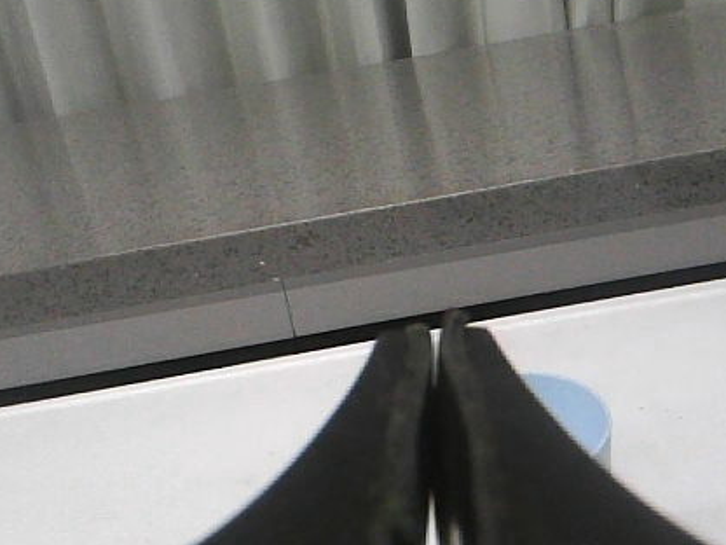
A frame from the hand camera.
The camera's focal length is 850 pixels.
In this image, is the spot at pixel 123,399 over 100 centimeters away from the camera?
no

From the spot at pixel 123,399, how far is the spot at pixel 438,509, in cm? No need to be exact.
About 53 centimeters.

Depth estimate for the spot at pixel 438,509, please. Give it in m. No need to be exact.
0.11 meters from the camera.

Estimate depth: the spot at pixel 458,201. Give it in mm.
The spot at pixel 458,201 sits about 566 millimeters away.

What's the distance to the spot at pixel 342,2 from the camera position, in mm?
I'd say 1115 millimeters.

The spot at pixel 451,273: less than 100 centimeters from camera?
yes

